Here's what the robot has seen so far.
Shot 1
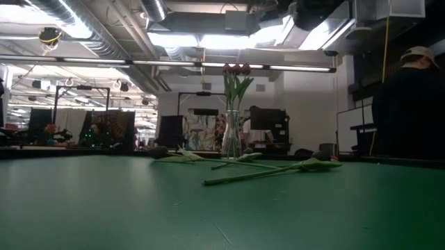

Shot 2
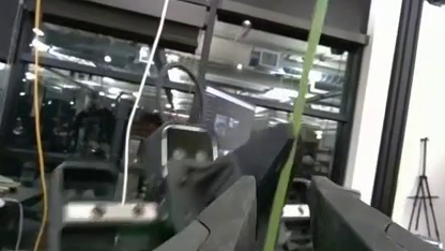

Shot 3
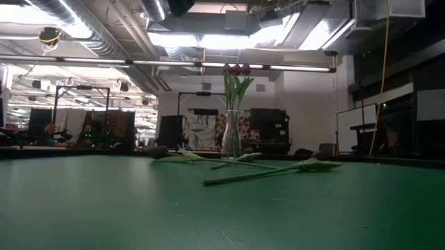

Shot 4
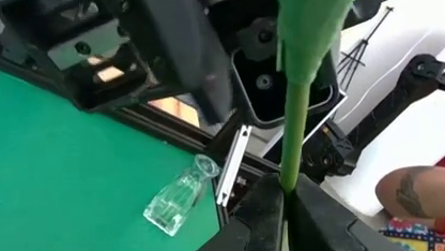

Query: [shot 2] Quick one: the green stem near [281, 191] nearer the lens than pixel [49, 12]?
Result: yes
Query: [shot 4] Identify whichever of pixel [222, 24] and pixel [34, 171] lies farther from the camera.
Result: Between pixel [222, 24] and pixel [34, 171], the one lying at greater depth is pixel [34, 171].
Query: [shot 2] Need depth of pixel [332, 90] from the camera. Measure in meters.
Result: Looking through the camera, pixel [332, 90] is about 3.52 meters away.
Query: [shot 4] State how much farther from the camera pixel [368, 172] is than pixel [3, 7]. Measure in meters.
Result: Subtracting the depth of pixel [3, 7] from that of pixel [368, 172] gives 2.89 meters.
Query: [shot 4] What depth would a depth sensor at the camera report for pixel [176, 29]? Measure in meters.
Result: The depth of pixel [176, 29] is 0.11 meters.
